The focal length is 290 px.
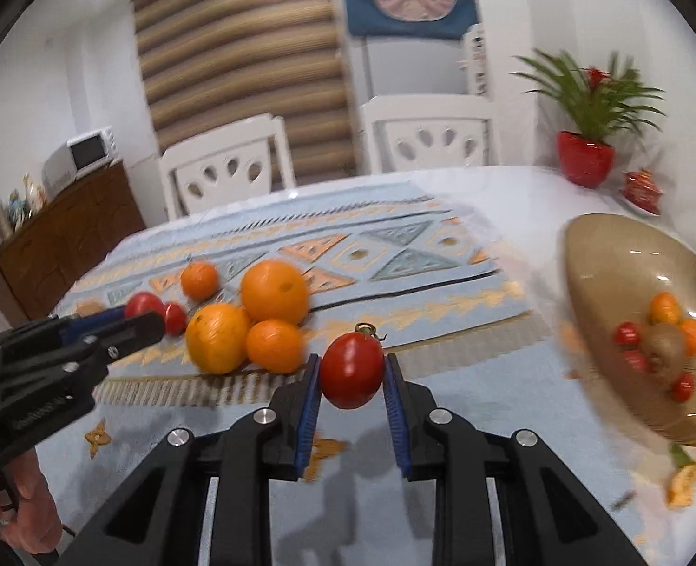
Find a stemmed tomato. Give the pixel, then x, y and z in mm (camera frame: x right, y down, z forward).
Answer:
[351,370], at (1, 33, 103)

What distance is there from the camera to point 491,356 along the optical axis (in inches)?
7.08

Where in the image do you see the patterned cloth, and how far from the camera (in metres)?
[397,258], 0.287 metres

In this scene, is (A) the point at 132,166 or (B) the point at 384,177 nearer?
(B) the point at 384,177

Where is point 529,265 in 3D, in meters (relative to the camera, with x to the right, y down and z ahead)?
(0.196, -0.020, 0.265)

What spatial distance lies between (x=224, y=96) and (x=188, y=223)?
1395 mm

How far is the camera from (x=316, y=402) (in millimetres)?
97

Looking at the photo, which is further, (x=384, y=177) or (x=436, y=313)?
(x=384, y=177)

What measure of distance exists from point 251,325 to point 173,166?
2.233ft

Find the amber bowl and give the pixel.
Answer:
[606, 263]

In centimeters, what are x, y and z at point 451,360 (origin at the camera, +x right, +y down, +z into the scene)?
(7.2, 5.4, 18.6)

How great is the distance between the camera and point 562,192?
43.9 cm

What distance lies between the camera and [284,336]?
0.603 ft

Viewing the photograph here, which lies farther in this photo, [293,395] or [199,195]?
[199,195]

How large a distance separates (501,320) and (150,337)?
0.784 ft

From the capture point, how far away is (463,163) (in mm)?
653

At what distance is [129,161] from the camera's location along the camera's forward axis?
1425 millimetres

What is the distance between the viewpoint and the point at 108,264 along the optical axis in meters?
0.43

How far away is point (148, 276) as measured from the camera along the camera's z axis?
1.135 feet

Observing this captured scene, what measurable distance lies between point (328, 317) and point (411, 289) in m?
0.08
